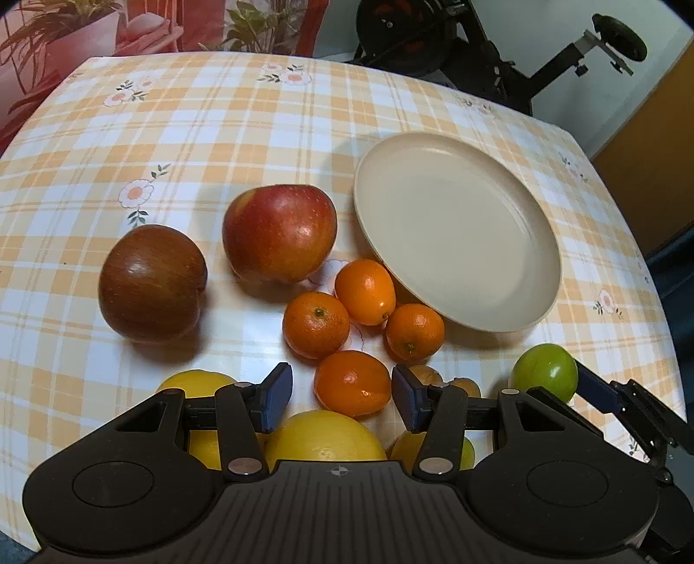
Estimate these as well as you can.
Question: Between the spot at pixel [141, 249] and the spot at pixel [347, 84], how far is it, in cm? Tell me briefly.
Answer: Best guess: 31.8 centimeters.

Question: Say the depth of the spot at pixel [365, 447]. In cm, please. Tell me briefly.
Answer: Looks like 12.4 centimeters.

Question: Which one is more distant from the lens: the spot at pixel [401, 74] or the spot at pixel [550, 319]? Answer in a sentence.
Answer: The spot at pixel [401, 74] is the farther one.

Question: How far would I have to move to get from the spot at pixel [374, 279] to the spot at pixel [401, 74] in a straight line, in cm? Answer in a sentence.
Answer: It comes to 134.3 centimeters.

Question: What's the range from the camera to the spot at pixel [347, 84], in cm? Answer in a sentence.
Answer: It's about 32.9 centimeters away.

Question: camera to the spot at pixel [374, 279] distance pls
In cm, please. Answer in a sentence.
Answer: The spot at pixel [374, 279] sits about 18.4 centimeters away.

